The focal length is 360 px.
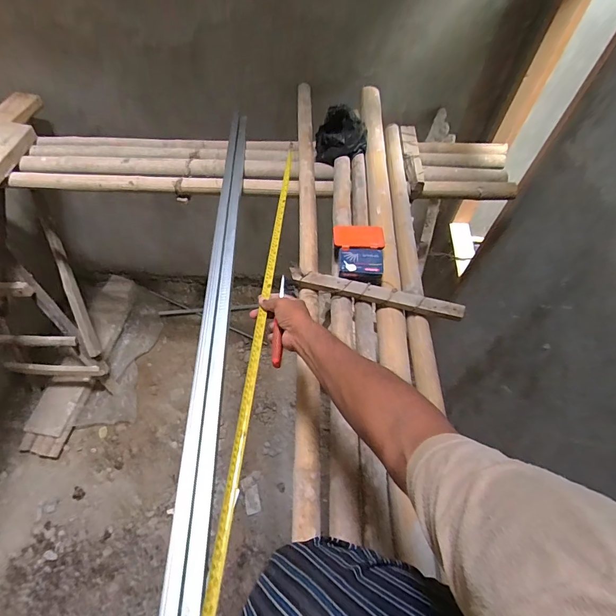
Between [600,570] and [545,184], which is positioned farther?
[545,184]

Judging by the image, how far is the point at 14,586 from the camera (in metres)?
1.711

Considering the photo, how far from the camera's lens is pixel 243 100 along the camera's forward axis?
1.577 metres

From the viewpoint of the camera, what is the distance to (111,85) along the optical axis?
1.672 meters

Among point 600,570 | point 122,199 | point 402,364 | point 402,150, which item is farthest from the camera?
point 122,199

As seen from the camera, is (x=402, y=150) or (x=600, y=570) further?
(x=402, y=150)

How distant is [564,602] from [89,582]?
2336 millimetres

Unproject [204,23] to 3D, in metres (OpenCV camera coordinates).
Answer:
(-0.408, -1.125, 1.406)

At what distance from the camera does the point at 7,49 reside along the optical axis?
165.2 cm

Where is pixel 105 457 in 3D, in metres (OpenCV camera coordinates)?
(-1.170, 0.861, 2.051)

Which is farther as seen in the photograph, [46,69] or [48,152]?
[46,69]

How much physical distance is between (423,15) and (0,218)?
202.2 centimetres

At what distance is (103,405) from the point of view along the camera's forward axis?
7.115 ft

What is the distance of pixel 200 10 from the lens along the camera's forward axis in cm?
138.1

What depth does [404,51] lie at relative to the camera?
1.501m

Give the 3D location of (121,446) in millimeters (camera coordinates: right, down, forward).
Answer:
(-1104, 819, 2100)

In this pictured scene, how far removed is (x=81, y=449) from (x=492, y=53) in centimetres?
285.1

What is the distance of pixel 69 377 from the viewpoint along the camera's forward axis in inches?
84.22

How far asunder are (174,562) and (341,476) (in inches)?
12.84

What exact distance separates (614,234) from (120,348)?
2629 mm

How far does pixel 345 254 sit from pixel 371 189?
36.0 centimetres

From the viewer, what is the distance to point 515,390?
3.866ft

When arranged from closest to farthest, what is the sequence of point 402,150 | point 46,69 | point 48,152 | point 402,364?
1. point 402,364
2. point 402,150
3. point 48,152
4. point 46,69
